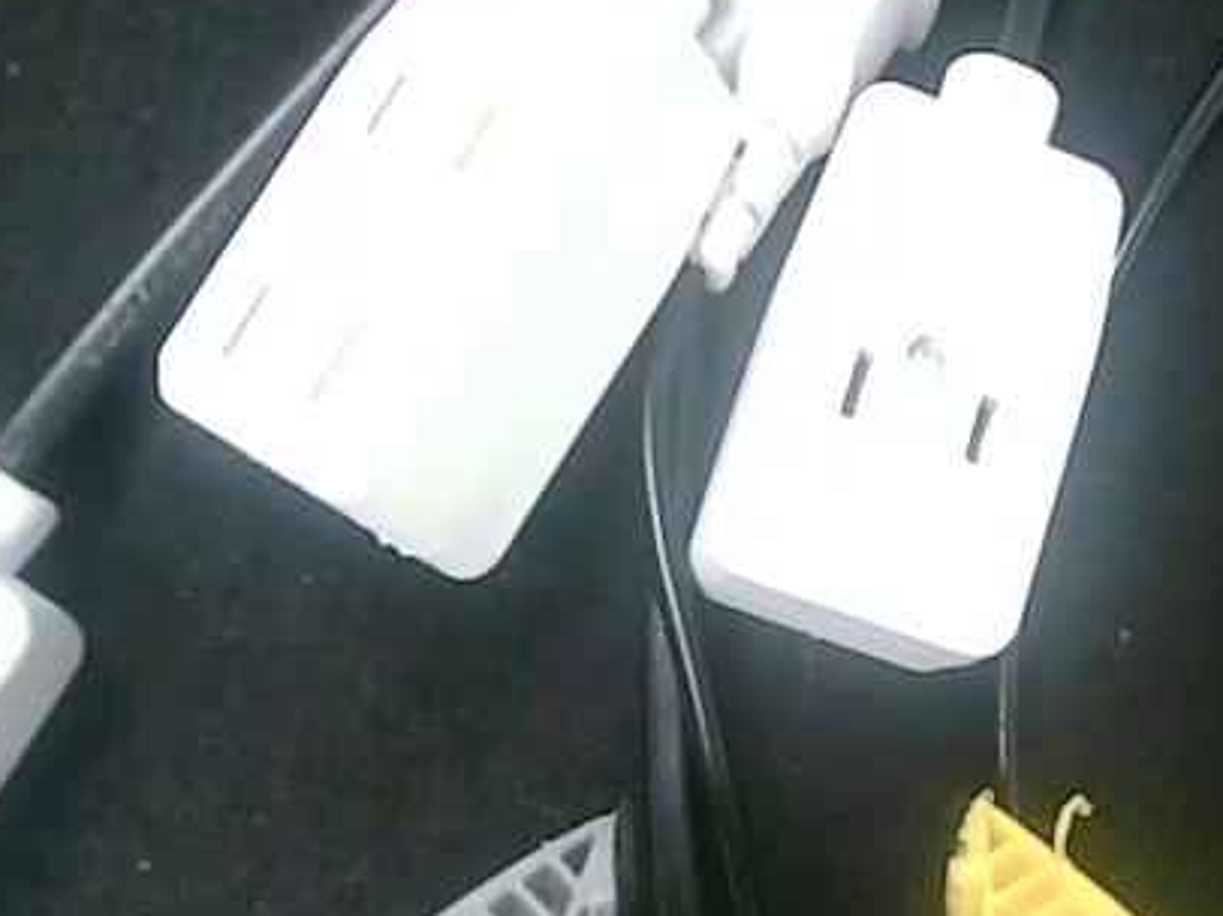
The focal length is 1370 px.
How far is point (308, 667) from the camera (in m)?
0.14
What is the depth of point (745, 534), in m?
0.12
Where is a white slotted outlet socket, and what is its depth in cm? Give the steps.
Location: (908, 384)
Edge pixels: (836, 643), (1022, 63)
Size in pixels = sqrt((1022 - 836)^2 + (643 - 63)^2) = 609 px
Actual size ≈ 5.9 cm
Distance = focal length * actual size / size in pixels = 1370 * 5.9 / 609 = 13.3 cm
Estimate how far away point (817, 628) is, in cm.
13.0
